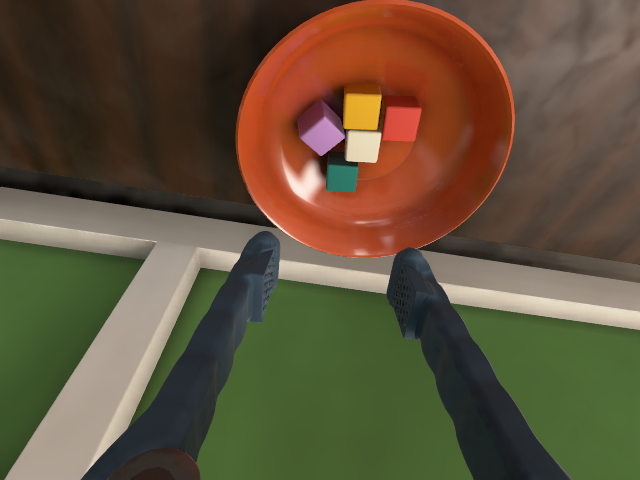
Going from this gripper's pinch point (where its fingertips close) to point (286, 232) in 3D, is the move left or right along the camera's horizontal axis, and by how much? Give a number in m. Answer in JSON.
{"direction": "left", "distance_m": 0.035}

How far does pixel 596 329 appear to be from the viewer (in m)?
0.442

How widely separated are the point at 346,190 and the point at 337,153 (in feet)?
0.099

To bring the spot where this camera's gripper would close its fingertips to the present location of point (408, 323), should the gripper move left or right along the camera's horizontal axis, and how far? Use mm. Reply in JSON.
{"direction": "right", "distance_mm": 31}

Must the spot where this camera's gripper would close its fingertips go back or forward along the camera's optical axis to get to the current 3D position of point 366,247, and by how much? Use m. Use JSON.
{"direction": "forward", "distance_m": 0.104}

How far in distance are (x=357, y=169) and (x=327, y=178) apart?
2.4 centimetres

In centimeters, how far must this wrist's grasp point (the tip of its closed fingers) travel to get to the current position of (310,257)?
23.8

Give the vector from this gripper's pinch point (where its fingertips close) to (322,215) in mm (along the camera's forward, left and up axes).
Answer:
(110, 6, 37)

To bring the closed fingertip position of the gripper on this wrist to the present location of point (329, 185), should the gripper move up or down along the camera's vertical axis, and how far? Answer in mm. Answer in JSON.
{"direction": "up", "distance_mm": 58}

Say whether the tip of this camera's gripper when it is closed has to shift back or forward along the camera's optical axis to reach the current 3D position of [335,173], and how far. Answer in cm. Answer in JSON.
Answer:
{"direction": "forward", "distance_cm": 7.2}

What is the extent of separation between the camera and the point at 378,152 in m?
0.237

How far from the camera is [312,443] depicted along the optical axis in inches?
11.45

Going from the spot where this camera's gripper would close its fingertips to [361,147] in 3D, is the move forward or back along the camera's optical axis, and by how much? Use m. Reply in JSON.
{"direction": "forward", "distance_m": 0.057}

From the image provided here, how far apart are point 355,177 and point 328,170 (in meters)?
0.021

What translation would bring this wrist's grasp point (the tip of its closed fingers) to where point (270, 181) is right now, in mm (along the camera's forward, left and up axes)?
(80, 47, 61)

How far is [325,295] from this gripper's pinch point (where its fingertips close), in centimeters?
24.7

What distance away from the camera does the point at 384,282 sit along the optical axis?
0.418 meters

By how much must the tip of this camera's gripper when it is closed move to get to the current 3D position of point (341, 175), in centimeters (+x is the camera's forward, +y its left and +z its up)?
(7.3, -0.8, 6.5)

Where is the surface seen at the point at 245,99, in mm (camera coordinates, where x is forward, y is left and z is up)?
(195, 45, 84)

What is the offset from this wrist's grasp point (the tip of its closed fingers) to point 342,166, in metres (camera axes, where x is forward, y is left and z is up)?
(0.068, -0.009, 0.071)
